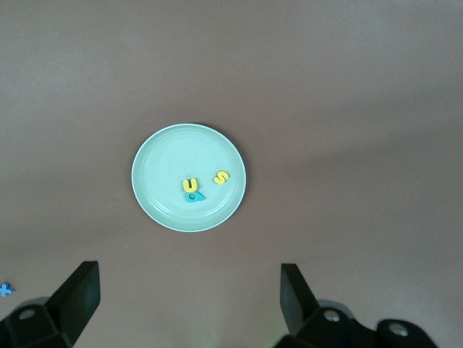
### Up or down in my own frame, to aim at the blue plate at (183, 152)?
up

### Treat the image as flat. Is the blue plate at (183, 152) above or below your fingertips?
above

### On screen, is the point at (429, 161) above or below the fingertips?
above

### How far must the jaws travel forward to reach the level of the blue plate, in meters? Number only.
0.383

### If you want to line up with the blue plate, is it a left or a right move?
left

